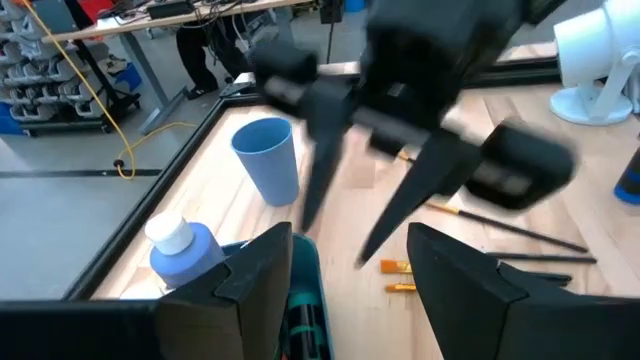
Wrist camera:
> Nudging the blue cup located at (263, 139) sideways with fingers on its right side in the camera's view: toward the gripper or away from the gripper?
away from the gripper
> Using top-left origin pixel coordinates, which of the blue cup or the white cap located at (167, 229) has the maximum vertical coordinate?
the white cap
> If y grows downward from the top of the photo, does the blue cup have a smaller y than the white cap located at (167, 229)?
yes
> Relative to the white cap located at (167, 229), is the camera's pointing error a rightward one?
yes
